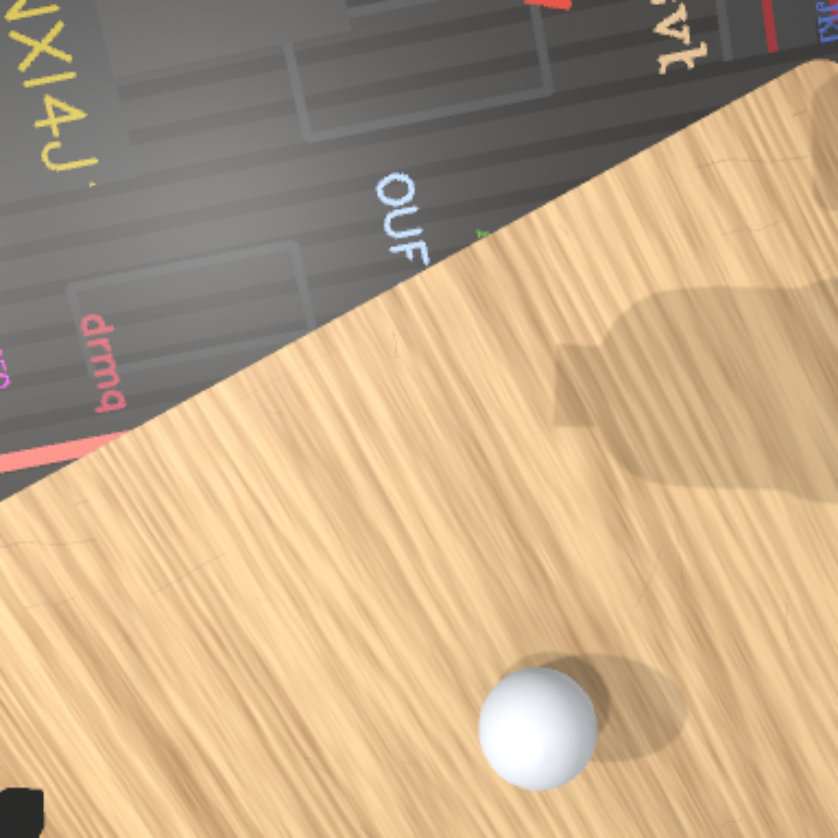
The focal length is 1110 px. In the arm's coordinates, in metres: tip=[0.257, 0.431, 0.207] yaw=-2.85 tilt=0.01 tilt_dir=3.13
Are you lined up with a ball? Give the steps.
Ball: pixel (537, 729)
Going straight down, the gripper lands at: (476, 387)
Error right in the picture ≈ 0.024 m
Error up in the picture ≈ -0.112 m
Picture right, in the arm's axes = (cos(yaw), sin(yaw)) = (cos(-2.85), sin(-2.85)) = (-0.958, -0.287)
Picture up, in the arm's axes = (-sin(yaw), cos(yaw)) = (0.287, -0.958)
Move = error right × picture right + error up × picture up = 0.024 × (-0.958, -0.287) + (-0.112) × (0.287, -0.958) = (-0.055, 0.100) m
Target = tip + move = (0.257, 0.431) + (-0.055, 0.100) = (0.202, 0.531) m
Distance to move = √((-0.055)² + 0.100²) = 0.114 m
Lined up (within 0.02 m)? 0.114 ≥ 0.02, so no
